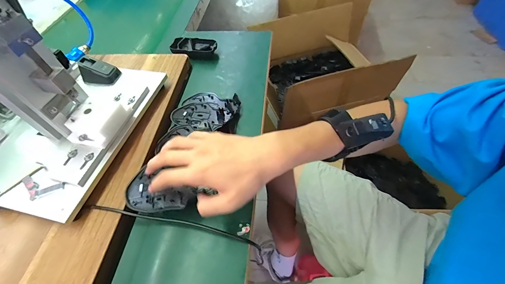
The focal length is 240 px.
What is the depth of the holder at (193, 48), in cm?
57.9
